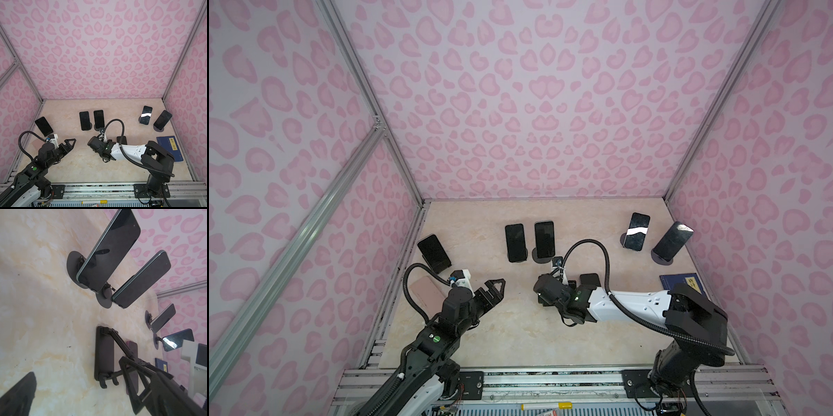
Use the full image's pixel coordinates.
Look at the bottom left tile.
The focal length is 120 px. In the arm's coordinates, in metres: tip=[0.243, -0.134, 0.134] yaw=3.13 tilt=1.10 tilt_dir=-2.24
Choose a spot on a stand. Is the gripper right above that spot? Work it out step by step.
Stand: pixel (123, 345)
Where the gripper would land: (22, 368)
Gap right in the picture ≈ 0.179 m
Gap up in the picture ≈ 0.033 m
Picture right, in the arm's axes = (cos(yaw), sin(yaw)) = (cos(3.13), sin(3.13)) = (-1.000, 0.012)
Picture up, in the arm's axes = (-sin(yaw), cos(yaw)) = (-0.012, -1.000)
Move = gap right × picture right + gap up × picture up = 0.179 × (-1.000, 0.012) + 0.033 × (-0.012, -1.000) = (-0.179, -0.031) m
New position = tip + move = (0.243, -0.134) + (-0.179, -0.031) = (0.064, -0.165) m
Distance to move = √((-0.179)² + (-0.031)²) = 0.182 m
Lined up (within 0.02 m)? 0.182 ≥ 0.02, so no
